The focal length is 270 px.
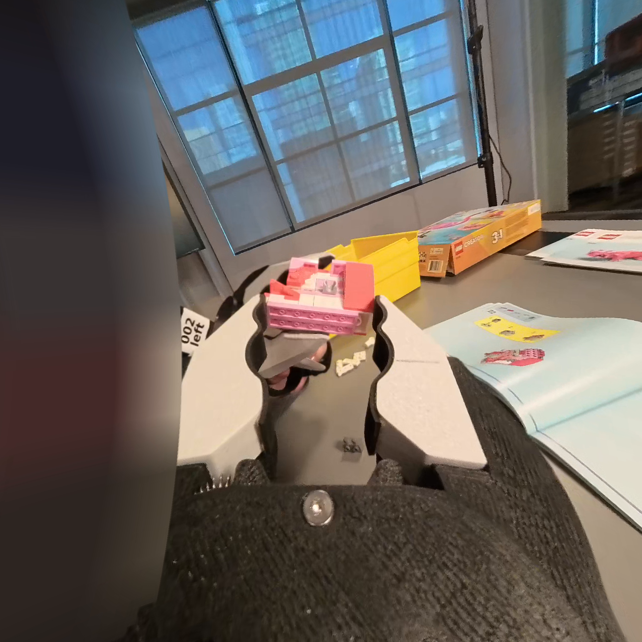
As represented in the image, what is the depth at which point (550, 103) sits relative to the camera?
2.60m

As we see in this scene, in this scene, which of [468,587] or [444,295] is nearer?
[468,587]

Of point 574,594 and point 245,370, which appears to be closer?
point 574,594

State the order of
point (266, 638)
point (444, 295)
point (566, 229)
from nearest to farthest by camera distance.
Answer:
point (266, 638)
point (444, 295)
point (566, 229)

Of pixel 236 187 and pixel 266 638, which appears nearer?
pixel 266 638

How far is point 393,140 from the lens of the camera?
2903 millimetres

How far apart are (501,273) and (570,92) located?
3.76 metres

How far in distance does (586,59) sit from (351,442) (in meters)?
4.79

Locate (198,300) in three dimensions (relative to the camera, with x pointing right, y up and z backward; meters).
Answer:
(-1.301, 0.218, -2.852)

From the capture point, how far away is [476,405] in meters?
0.07

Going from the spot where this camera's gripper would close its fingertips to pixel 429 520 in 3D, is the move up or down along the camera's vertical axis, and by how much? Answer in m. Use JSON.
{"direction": "down", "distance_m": 0.049}

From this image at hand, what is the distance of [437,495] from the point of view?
5.2cm

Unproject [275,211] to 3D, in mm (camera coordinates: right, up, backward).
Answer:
(-491, 1191, -2920)

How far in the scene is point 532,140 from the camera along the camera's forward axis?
8.606 feet

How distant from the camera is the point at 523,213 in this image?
0.53m

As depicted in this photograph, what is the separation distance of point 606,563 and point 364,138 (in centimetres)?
342.4

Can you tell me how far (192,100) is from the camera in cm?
249.8

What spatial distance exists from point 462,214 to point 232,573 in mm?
768

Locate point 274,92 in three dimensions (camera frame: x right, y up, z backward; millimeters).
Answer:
(-452, 2197, -2590)

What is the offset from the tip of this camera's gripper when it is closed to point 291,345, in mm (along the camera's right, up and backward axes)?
(-16, -27, 0)

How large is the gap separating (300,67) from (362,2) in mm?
784

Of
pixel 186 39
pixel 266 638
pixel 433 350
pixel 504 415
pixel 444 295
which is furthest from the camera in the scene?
pixel 186 39

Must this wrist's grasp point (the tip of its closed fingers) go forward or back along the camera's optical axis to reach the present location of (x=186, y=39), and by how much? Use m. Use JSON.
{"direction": "forward", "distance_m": 2.201}

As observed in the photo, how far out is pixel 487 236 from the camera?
1.646 ft

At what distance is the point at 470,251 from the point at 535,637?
0.54m

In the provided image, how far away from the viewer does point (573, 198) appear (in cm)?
310.0

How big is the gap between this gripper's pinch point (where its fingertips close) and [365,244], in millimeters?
482
